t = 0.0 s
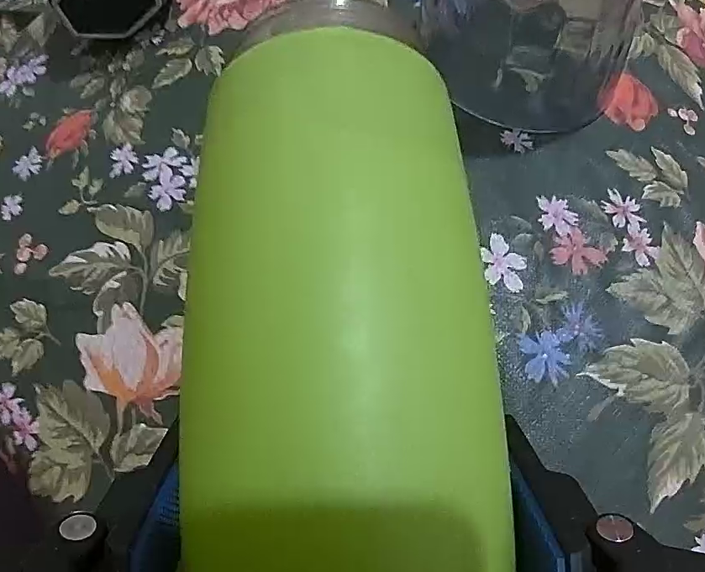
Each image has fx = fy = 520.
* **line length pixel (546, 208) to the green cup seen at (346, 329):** 9.7 cm.
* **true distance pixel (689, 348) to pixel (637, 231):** 4.0 cm.
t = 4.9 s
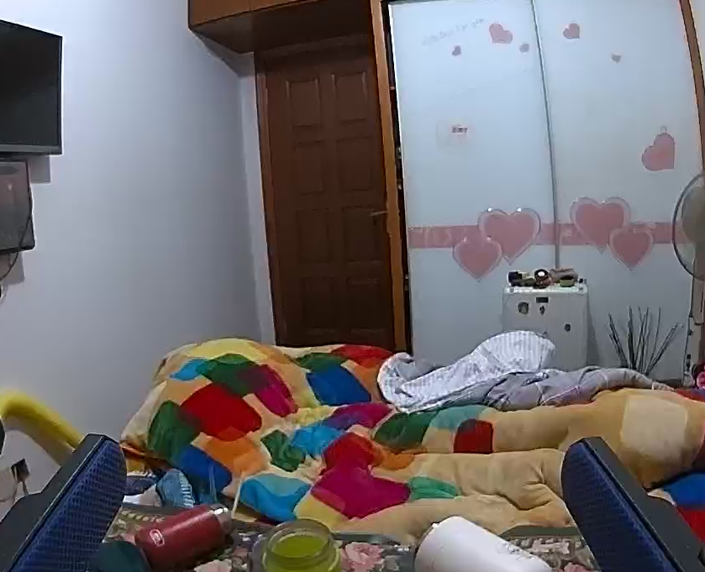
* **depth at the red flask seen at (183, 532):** 57.4 cm.
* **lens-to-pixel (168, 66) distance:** 232.4 cm.
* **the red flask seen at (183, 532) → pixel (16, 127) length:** 140.7 cm.
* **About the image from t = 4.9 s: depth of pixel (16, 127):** 134.3 cm.
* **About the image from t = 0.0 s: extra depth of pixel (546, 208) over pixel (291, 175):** 6.0 cm.
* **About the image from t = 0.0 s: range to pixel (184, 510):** 7.9 cm.
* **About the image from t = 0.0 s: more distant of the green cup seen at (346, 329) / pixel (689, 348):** Pixel (689, 348).
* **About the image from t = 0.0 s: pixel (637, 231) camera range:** 14.4 cm.
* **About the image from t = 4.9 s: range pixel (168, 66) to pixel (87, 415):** 169.5 cm.
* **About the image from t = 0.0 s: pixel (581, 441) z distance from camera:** 12.5 cm.
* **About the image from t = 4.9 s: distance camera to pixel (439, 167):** 236.1 cm.
